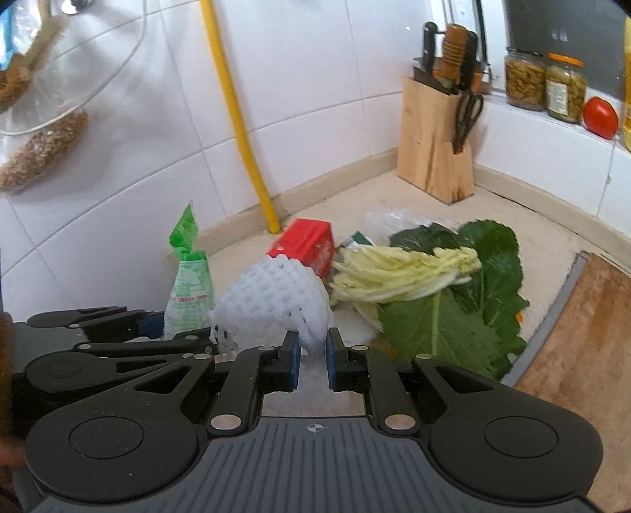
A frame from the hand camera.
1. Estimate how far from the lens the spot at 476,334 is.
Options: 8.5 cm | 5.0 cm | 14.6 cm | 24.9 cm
24.9 cm
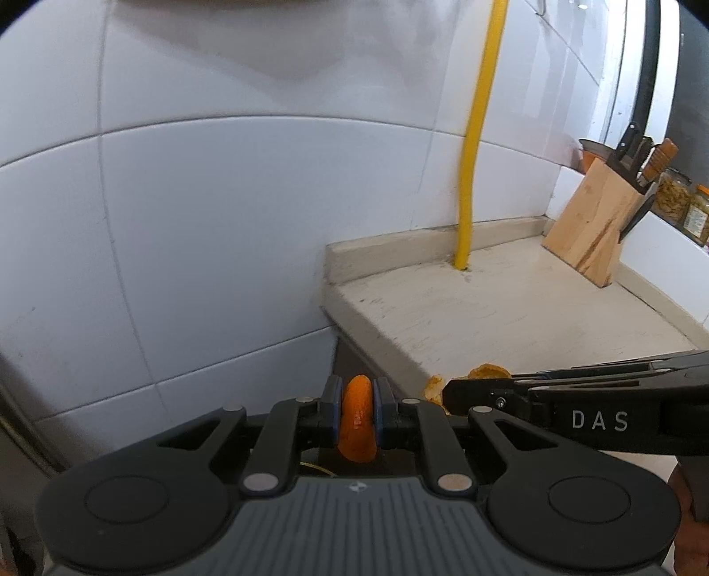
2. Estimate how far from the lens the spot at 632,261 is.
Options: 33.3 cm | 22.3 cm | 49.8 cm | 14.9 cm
49.8 cm
